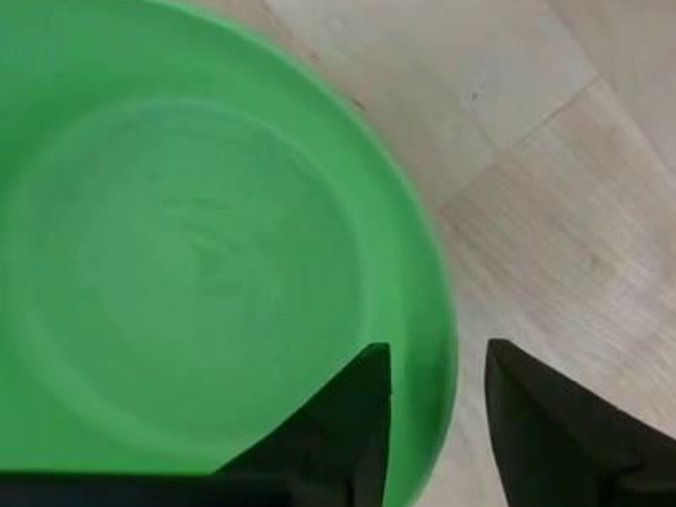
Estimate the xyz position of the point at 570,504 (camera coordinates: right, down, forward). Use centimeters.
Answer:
(2.9, 3.1, 6.5)

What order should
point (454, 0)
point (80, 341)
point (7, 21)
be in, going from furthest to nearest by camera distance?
point (80, 341)
point (454, 0)
point (7, 21)

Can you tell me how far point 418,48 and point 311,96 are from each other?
2.9 centimetres

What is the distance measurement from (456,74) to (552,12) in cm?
2.4

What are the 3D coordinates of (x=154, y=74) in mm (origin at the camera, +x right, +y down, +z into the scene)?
(-37, -36, 114)

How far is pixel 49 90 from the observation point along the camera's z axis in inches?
4.41

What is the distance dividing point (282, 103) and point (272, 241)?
0.105 ft

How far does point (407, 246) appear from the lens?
0.12 metres

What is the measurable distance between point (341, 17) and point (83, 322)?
94 mm

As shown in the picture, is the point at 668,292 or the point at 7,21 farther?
the point at 668,292

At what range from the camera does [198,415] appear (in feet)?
0.46

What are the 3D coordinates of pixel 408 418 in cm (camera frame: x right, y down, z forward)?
(1.4, 3.2, 10.5)

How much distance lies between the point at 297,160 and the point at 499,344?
5.9 centimetres

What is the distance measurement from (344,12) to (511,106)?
4.2 cm

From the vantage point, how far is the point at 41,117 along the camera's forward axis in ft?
0.39

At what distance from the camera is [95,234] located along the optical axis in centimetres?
13.2

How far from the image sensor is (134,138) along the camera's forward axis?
12.5 cm

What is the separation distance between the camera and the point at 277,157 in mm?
124

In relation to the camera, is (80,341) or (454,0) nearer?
(454,0)

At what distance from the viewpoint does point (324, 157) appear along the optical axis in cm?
12.0

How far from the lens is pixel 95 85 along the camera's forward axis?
0.11 meters

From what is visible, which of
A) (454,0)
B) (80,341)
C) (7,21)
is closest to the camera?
(7,21)
